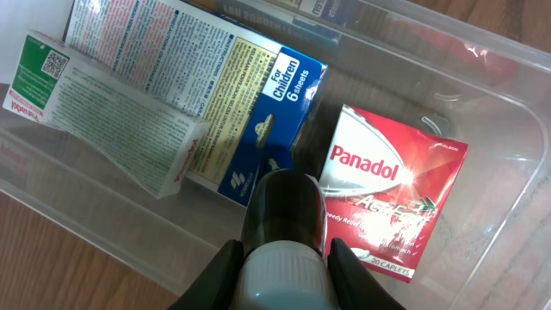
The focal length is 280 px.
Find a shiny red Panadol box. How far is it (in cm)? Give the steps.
Pixel: (392, 202)
Edge pixels: (322, 175), (439, 214)
Size in the image = sqrt((439 - 322)**2 + (214 - 175)**2) = 123 px
True size ~ 6.6 cm
Distance from the camera = focal length * true size / size in the image = 280 * 6.6 / 123 = 15.0 cm
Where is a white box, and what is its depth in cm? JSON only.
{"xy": [104, 112], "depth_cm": 15.6}
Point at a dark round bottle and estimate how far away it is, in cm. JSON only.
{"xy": [284, 207], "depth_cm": 9.6}
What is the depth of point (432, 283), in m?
0.188
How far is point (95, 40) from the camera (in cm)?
17.8
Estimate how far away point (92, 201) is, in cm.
23.6
